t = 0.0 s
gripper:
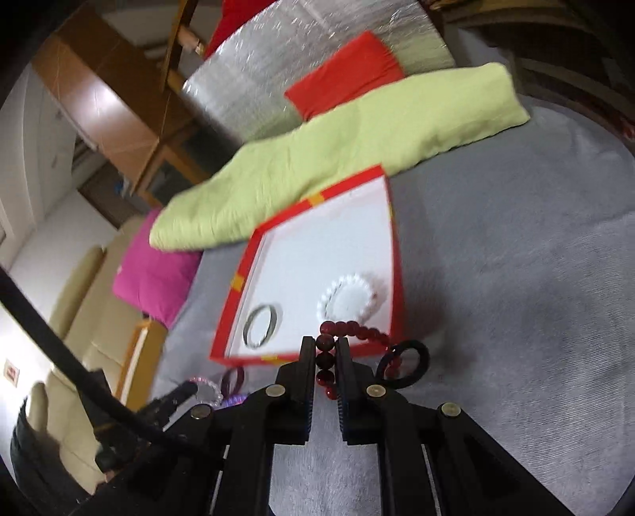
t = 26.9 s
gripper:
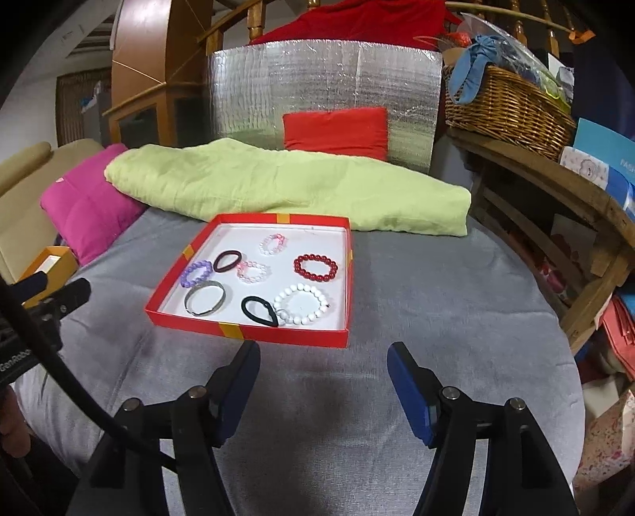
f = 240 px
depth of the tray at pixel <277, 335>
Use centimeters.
25.3 cm
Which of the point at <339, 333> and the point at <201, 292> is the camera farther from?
The point at <201, 292>
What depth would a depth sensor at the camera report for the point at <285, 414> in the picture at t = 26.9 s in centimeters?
20.0 cm
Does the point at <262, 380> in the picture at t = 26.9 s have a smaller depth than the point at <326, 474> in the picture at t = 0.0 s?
Nope
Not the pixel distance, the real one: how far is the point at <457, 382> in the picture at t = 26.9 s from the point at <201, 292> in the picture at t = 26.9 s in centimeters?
35.0 cm
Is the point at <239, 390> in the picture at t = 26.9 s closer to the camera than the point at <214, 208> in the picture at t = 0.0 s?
Yep
